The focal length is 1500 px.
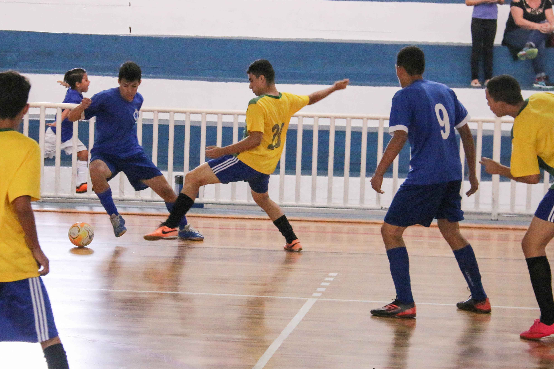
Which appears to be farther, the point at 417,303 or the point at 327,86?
the point at 327,86

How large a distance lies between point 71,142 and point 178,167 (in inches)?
106

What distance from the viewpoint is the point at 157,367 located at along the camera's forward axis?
6.43 meters

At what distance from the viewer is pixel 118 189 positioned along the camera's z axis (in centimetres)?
2092

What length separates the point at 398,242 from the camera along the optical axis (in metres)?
8.55

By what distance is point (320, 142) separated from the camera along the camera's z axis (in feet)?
71.3

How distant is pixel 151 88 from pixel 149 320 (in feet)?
50.0

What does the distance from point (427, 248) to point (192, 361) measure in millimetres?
7281

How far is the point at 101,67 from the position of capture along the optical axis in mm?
23815

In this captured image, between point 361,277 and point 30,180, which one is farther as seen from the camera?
point 361,277

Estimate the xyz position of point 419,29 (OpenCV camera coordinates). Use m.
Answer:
(2.27, -2.48, 24.06)

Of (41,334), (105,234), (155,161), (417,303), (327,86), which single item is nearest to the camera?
(41,334)

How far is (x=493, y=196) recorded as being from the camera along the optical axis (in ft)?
58.3

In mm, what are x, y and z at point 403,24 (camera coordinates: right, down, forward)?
(2027, -2561, 24162)

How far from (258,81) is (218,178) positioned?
100 cm

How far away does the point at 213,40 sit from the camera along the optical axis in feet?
78.2

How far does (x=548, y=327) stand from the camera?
302 inches

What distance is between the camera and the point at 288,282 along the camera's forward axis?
10290mm

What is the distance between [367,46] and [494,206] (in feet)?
21.1

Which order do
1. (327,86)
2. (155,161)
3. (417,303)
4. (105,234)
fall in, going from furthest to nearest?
1. (327,86)
2. (155,161)
3. (105,234)
4. (417,303)

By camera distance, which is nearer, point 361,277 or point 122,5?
point 361,277

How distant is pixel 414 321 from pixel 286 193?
1309 cm

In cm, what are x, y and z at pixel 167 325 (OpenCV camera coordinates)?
(-58, 74, 789)
